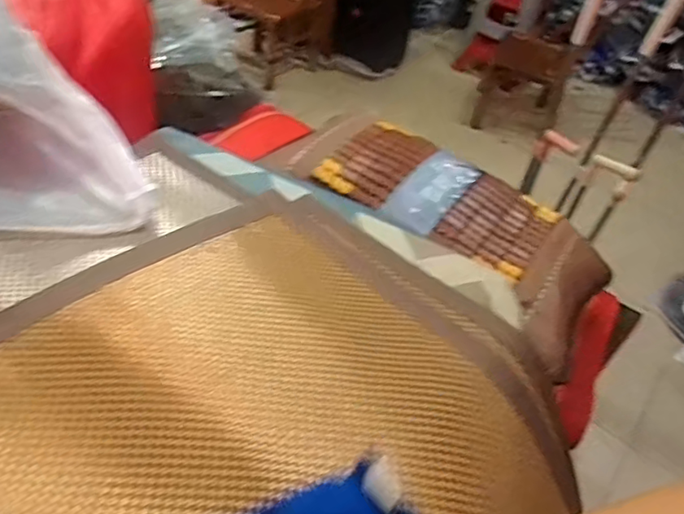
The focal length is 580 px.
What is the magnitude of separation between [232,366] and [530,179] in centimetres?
127.5

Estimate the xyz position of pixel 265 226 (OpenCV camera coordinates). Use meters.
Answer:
(-0.084, -0.033, 0.627)

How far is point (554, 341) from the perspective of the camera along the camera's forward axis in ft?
2.228

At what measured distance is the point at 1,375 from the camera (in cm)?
45.3

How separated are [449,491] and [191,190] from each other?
42.9cm

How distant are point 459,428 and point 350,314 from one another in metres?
0.146

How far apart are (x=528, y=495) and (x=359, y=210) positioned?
1.178 feet

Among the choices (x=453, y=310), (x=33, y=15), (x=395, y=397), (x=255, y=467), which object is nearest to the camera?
(x=255, y=467)

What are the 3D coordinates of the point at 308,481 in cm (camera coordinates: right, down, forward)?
(-2.5, 16.9, 42.7)

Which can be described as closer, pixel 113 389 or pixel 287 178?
pixel 113 389

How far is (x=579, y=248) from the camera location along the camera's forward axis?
2.597 ft

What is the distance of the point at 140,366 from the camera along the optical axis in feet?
1.556

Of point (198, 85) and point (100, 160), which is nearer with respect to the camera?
point (100, 160)

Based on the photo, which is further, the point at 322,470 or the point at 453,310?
the point at 453,310

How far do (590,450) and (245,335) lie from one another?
58.09 inches

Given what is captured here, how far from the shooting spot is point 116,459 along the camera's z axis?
424 millimetres

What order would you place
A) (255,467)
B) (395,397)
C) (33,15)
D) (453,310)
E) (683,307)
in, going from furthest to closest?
(683,307) > (33,15) > (453,310) > (395,397) > (255,467)

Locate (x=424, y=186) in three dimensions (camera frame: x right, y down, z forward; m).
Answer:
(0.108, -0.093, 0.764)

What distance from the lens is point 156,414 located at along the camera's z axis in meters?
0.442

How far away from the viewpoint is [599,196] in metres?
1.378

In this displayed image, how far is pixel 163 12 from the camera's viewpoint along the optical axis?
133.4 centimetres

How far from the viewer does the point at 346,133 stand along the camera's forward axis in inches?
32.23

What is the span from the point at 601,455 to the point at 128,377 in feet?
5.156
